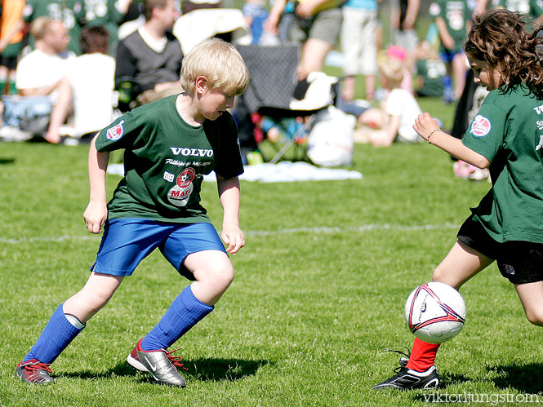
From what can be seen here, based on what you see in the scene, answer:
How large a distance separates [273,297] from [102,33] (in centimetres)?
1331

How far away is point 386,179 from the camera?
58.2ft

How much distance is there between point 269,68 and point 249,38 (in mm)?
2126

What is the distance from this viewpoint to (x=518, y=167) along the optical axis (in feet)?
21.3

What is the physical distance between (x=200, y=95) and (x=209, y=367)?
5.08 ft

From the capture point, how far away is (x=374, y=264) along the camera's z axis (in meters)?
11.4

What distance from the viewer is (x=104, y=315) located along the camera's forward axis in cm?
924

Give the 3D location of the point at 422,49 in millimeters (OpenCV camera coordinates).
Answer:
(3683, -3763, 38648)

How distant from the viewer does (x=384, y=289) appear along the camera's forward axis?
10241mm

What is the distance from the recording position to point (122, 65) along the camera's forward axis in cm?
1796

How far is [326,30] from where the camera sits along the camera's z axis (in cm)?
2069

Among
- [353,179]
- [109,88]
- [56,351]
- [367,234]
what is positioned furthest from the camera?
[109,88]

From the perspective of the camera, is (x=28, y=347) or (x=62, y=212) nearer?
(x=28, y=347)

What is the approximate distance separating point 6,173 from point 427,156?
622 cm

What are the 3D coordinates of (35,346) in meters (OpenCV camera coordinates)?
(-1.05, 0.64, 7.07)

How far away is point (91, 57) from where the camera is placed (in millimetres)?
22115

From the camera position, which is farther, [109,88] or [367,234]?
[109,88]

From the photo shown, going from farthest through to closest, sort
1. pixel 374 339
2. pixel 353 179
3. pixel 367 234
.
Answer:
pixel 353 179 > pixel 367 234 > pixel 374 339

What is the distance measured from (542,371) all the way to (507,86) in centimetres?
169

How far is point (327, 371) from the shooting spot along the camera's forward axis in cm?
752

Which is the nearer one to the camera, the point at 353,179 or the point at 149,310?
the point at 149,310

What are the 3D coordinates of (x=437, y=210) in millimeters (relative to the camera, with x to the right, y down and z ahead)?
(1544, 68, 14762)

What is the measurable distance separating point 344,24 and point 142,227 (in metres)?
23.7
